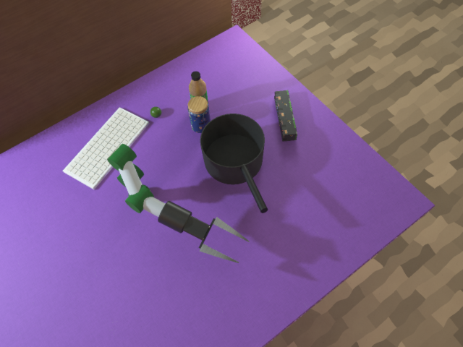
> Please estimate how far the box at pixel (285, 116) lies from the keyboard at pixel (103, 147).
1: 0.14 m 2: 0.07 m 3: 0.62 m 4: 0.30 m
3
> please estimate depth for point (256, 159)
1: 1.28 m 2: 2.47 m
1
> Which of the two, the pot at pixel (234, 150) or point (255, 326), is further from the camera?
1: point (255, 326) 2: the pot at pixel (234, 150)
2
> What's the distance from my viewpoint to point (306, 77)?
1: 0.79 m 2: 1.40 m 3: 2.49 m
3
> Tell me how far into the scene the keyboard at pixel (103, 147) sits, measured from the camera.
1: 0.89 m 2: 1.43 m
2
